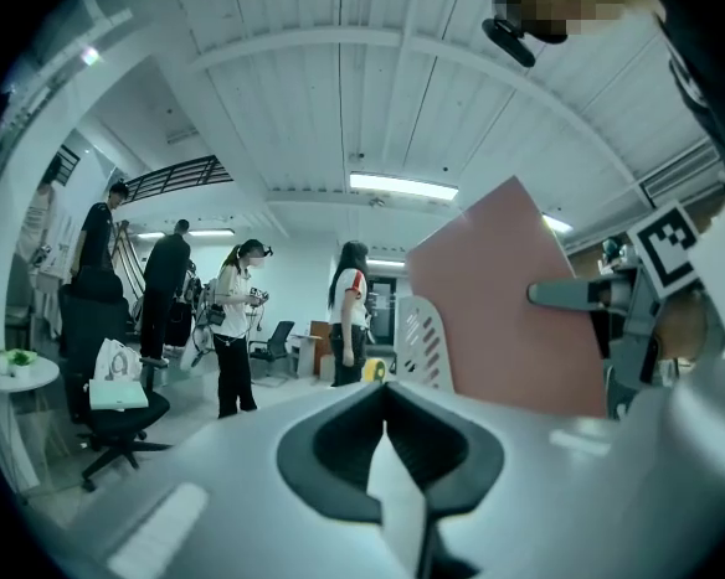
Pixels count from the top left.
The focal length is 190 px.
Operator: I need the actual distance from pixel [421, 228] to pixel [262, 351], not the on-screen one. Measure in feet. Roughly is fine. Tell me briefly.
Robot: Roughly 12 ft in a straight line.
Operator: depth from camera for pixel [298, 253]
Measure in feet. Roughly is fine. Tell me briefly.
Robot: Close to 12 ft.
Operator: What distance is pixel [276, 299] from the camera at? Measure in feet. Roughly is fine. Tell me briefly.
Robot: About 12 ft from the camera.
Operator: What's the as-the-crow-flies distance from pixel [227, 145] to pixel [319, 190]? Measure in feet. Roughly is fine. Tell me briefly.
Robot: Roughly 4 ft.
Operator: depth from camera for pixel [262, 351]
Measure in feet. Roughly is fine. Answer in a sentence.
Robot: It's 9 ft away.
